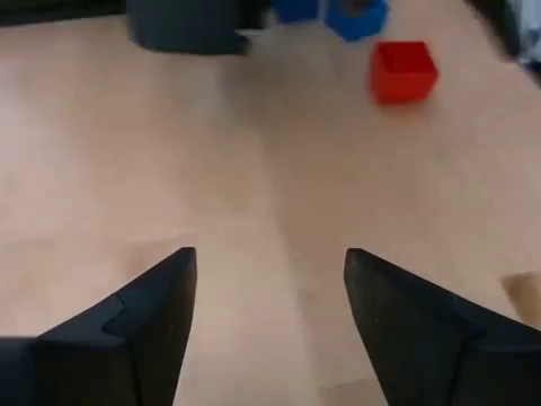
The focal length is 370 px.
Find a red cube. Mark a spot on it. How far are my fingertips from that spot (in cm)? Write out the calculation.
Where the fingertips would meet: at (271, 270), depth: about 11.0 cm
Red cube: at (401, 69), depth: about 21.3 cm
Forward = object depth - fingertip depth = 21.3 - 11.0 = 10.3 cm
Right of the fingertips: about 8.7 cm
Down from the fingertips: about -10.0 cm
Total distance = sqrt(forward^2 + right^2 + down^2) = sqrt(10.3^2 + 8.7^2 + (-10.0)^2) = 16.8 cm
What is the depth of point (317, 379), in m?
0.141
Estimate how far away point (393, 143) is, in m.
0.201
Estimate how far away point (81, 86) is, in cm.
22.8
